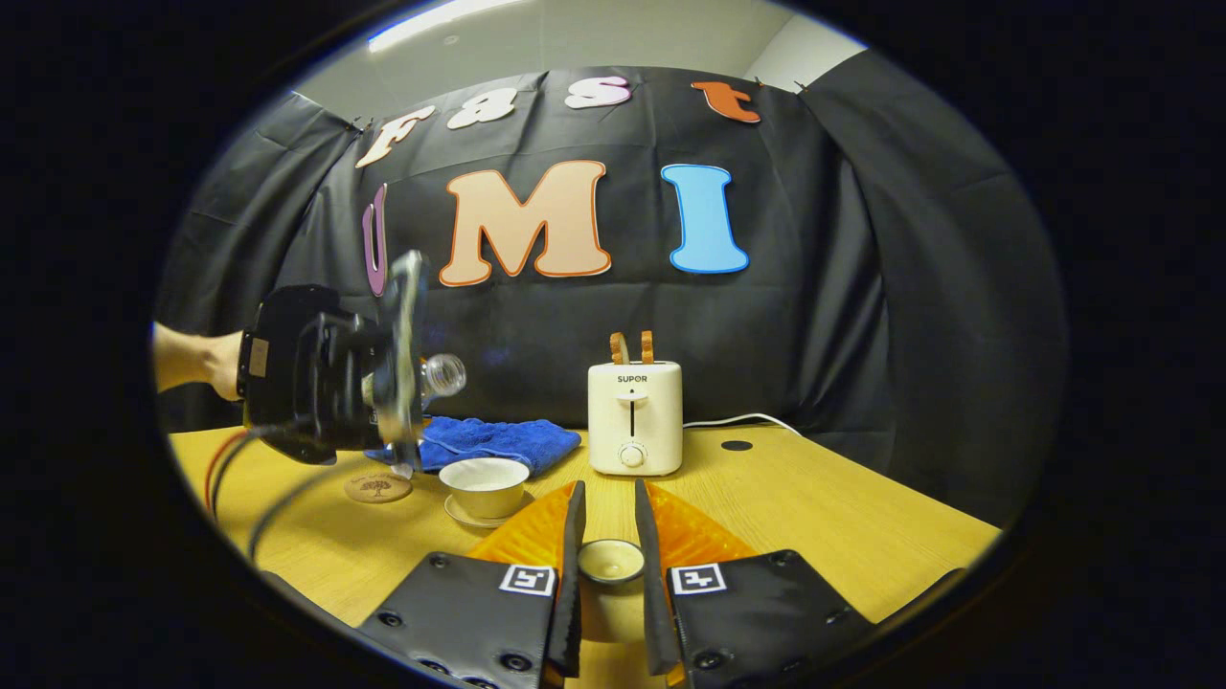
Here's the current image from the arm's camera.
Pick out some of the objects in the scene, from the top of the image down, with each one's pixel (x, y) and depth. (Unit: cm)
- orange letter M: [562, 202], 57.7 cm
- blue letter I: [708, 246], 57.8 cm
- purple letter U: [375, 266], 58.0 cm
- white toaster: [635, 419], 37.8 cm
- blue towel: [537, 444], 41.9 cm
- white bowl: [605, 561], 9.1 cm

